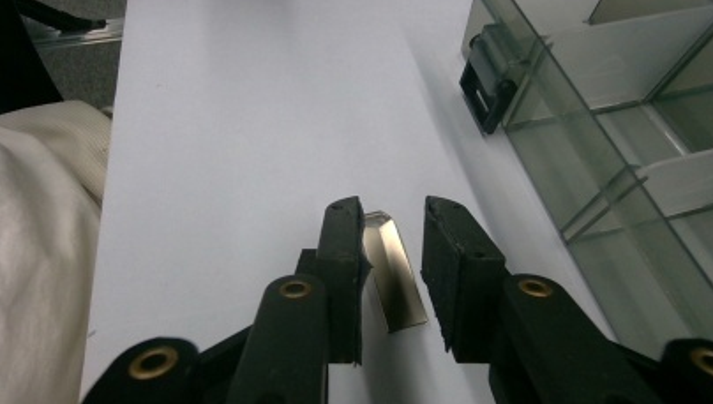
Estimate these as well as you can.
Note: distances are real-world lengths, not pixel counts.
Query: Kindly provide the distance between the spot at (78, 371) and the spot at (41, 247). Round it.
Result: 5 cm
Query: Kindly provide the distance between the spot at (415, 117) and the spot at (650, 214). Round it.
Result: 9 cm
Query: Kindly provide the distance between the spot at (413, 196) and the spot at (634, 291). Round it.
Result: 7 cm
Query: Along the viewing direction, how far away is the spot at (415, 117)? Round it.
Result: 15 cm
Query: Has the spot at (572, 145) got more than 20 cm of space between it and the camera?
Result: no
